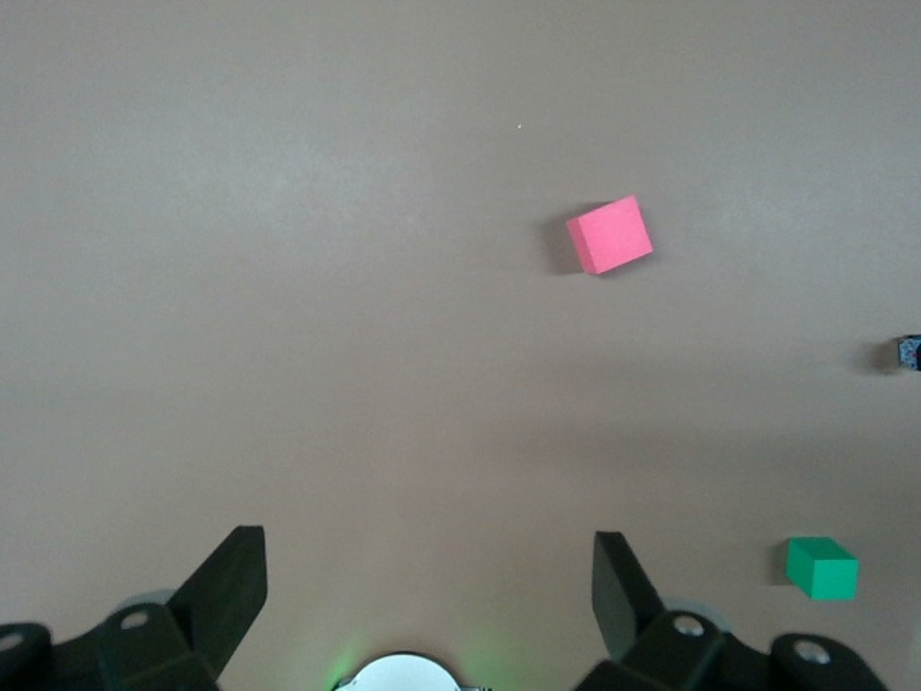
A grasp on the pink cube at pixel (609, 233) requires a jaw opening of about 68 millimeters.
The pink cube at pixel (609, 233) and the green cube at pixel (823, 567) sit about 446 millimeters from each other.
